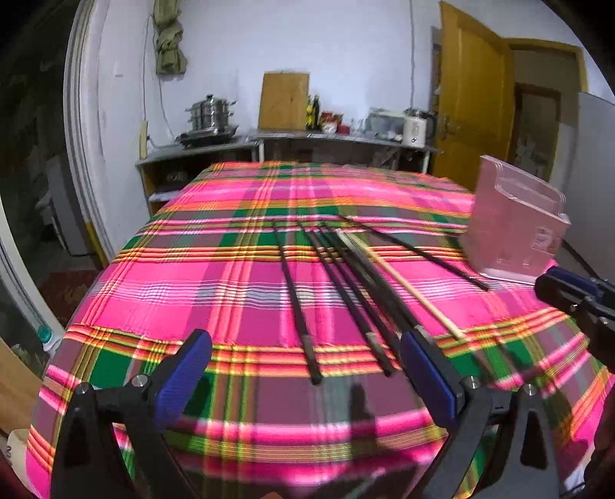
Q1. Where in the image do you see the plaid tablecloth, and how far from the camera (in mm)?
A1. <192, 280>, 221 millimetres

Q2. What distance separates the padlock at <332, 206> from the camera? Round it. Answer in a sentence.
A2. I can't tell, because I don't see any padlock.

